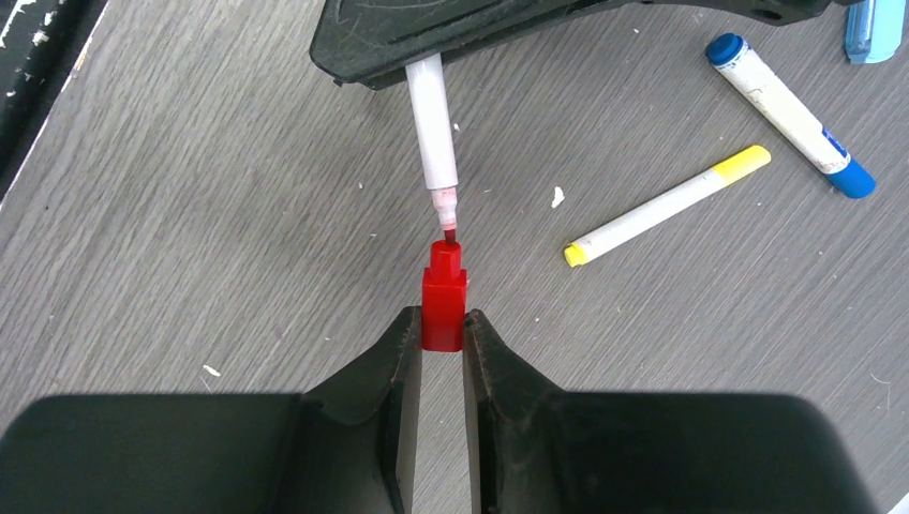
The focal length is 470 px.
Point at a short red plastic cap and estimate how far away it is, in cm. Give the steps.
Pixel: (443, 291)
Endpoints: (442, 350), (447, 241)
Span in the image = √((447 - 442)² + (350 - 241)²) = 109 px
Real span ≈ 3.3 cm
Depth = focal length · real span / span in the image = 470 · 3.3 / 109 = 14.2 cm
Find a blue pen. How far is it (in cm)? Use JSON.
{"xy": [787, 116], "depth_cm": 23.5}
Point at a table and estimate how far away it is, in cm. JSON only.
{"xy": [213, 213], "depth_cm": 19.1}
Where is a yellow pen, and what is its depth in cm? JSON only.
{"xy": [665, 205], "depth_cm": 24.1}
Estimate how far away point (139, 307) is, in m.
0.20
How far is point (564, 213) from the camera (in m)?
0.23
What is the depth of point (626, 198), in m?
0.24
